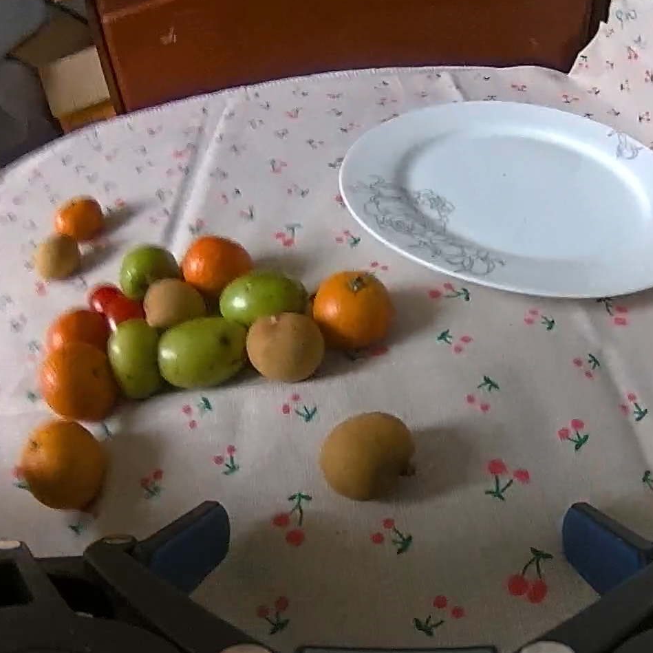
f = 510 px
I'm curious how wide the brown fruit seen at (366, 453) is. Measure in mm.
=> 30 mm
Between the white plate seen at (526, 199) and the brown fruit seen at (366, 453), which is nearer the lens?
=> The brown fruit
Not the pixel distance, the real one: how far is the brown kiwi seen at (56, 258) from the white plate seen at (526, 199) in mm?
=> 267 mm
